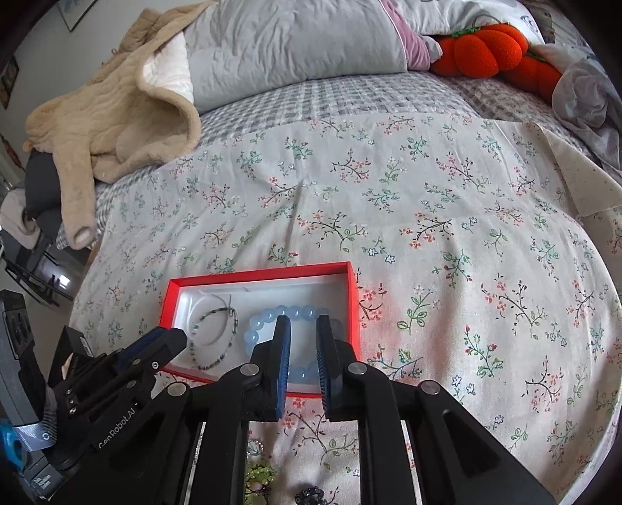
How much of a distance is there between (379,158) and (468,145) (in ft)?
0.469

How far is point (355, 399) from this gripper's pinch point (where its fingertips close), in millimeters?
66

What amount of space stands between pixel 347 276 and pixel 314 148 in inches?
9.63

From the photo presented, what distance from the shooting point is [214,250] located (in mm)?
301

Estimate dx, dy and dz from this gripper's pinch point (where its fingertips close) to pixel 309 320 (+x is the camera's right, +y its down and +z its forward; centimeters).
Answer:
(0.3, 0.6, 4.2)

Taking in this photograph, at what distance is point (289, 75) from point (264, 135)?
29.9cm

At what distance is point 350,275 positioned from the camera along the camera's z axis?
0.530ft

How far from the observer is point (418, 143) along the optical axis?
28.3 centimetres

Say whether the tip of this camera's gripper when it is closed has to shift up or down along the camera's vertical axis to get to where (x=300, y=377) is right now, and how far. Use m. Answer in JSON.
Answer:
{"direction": "down", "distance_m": 0.041}

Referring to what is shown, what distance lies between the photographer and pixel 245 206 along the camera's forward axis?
35.3cm

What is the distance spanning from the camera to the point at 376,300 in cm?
20.4

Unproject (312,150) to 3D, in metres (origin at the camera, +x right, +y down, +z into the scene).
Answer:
(0.013, -0.167, 0.328)

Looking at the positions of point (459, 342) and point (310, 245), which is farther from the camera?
point (310, 245)

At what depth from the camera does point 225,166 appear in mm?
371

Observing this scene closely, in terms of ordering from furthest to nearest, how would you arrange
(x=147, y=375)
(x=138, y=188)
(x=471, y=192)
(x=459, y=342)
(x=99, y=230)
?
(x=99, y=230)
(x=138, y=188)
(x=471, y=192)
(x=459, y=342)
(x=147, y=375)

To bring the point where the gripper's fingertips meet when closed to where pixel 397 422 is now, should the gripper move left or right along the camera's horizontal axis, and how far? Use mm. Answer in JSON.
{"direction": "right", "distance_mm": 23}

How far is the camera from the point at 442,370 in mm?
152

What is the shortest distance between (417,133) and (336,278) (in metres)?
0.268

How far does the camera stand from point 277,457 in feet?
0.503

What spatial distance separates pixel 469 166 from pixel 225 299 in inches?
13.93

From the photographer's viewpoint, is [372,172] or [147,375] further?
[372,172]

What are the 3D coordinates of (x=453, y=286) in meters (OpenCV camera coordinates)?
(0.133, 0.021, 0.184)

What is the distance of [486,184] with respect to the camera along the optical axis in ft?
0.816

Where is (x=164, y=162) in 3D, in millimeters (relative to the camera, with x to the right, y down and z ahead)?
(-287, -205, 400)

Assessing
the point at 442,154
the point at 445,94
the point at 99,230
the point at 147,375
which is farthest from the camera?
the point at 99,230

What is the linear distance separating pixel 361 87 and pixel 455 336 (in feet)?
1.658

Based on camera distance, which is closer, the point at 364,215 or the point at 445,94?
the point at 364,215
